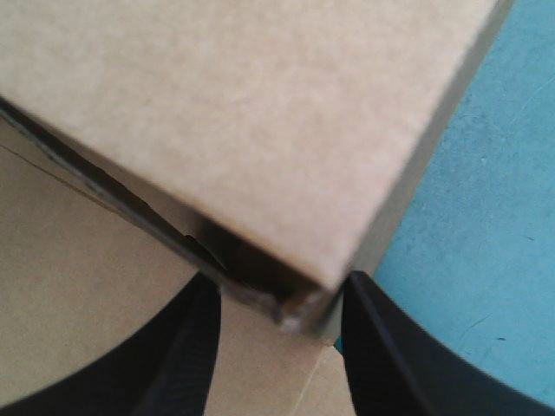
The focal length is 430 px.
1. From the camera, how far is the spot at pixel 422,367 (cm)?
It's about 7.5 cm away.
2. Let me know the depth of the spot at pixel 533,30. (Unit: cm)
Somewhere near 25.4 cm.
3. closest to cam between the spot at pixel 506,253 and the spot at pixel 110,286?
It looks like the spot at pixel 506,253 is nearer.
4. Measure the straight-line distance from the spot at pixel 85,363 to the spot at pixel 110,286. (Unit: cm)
Around 4.8 cm.
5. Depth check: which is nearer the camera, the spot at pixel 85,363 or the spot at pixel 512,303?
The spot at pixel 512,303, it seems.
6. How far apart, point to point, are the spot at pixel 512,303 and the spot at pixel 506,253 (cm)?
It's about 2.6 cm.
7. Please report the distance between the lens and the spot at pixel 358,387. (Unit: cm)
The depth is 10.3 cm.
